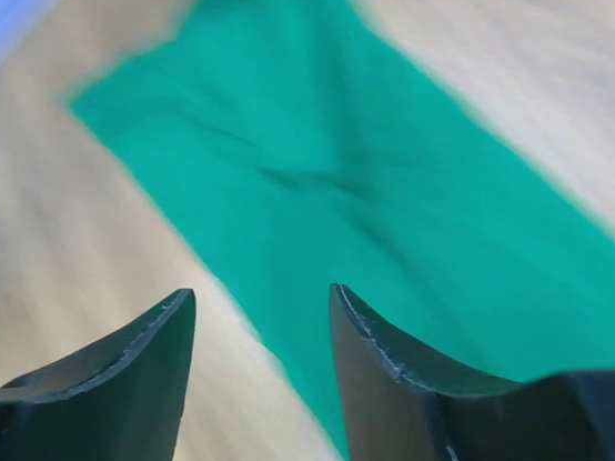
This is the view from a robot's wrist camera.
Is the green cloth at (x=310, y=162) beyond where the jaws end up after a 10 centimeters advance along their pointing direction?
1. No
2. Yes
2.
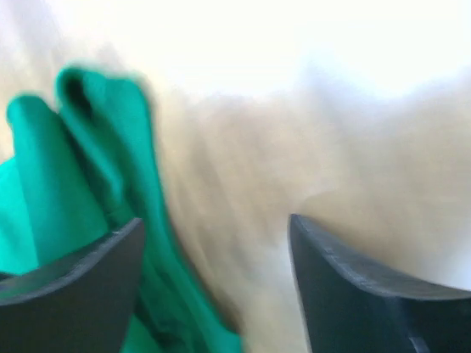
Is the green cloth at (x=81, y=175) beyond where the jaws end up after a 8 centimeters advance along their pointing direction?
1. Yes
2. No
2.
